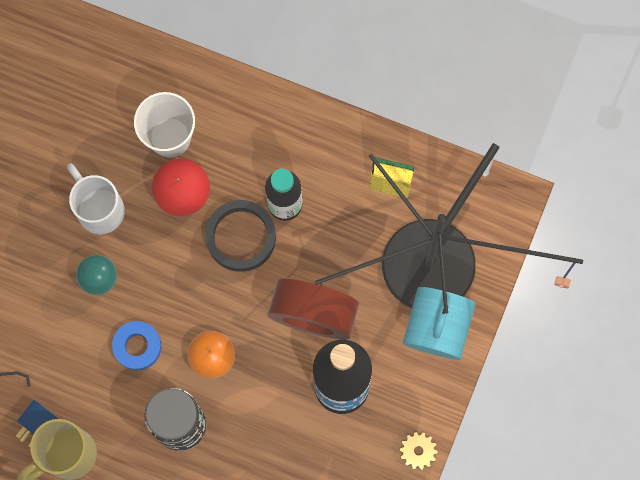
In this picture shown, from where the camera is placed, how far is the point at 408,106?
11.052ft

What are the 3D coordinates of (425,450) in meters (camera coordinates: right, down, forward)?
(0.144, 0.288, 2.315)

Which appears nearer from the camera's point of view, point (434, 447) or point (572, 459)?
point (434, 447)

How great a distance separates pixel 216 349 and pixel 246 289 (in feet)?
0.383

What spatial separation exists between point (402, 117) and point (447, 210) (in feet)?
3.231

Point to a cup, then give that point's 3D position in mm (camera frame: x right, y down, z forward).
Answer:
[165, 123], at (-221, -167, 2427)

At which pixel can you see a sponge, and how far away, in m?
(395, 174), 2.267 m

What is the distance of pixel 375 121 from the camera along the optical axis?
2.429m

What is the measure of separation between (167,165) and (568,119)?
123.8cm

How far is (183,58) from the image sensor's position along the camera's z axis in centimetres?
245.1

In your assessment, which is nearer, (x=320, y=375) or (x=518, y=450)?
(x=320, y=375)

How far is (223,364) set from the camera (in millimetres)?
2306

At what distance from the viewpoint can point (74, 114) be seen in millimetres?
2435

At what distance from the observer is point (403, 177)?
2267 millimetres

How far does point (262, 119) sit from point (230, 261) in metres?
0.218

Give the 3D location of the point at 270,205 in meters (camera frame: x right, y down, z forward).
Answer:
(-0.068, -0.048, 2.343)

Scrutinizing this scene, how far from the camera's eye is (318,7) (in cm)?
341.4

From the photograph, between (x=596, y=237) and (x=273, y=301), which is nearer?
(x=273, y=301)

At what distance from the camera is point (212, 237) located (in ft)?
7.778
